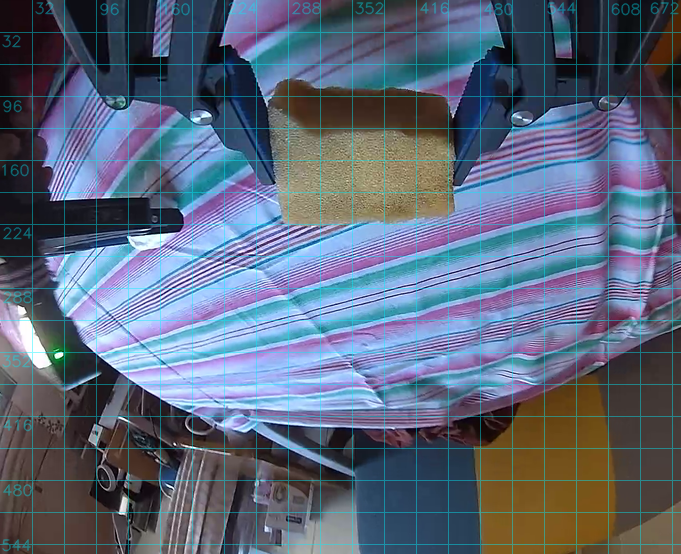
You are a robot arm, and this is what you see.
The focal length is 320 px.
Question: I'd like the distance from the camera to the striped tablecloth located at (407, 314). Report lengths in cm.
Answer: 28.7

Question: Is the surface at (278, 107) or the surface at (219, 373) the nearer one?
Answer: surface at (278, 107)

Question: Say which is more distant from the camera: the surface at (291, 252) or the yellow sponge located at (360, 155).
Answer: surface at (291, 252)

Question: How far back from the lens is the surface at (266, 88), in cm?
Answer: 16.1

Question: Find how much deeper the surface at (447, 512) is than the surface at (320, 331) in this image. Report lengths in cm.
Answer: 31.9

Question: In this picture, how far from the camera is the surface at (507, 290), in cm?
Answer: 24.6

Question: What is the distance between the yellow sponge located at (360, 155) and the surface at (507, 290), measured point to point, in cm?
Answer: 21.0

